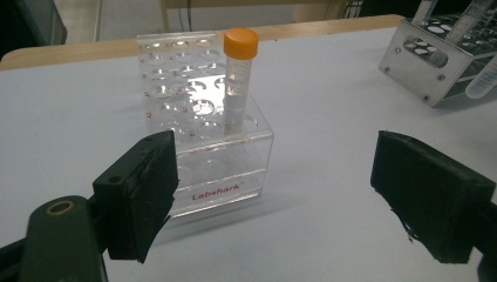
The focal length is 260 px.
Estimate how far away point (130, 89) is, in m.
0.302
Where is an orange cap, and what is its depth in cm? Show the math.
Pixel: (240, 37)
Edge pixels: (224, 44), (257, 44)
Span in the image = 257 - 224 = 33 px
Physical span ~ 1.9 cm
Depth = focal length * physical span / span in the image = 260 * 1.9 / 33 = 15.0 cm
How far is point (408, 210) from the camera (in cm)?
8.3
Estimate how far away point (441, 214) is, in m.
0.071
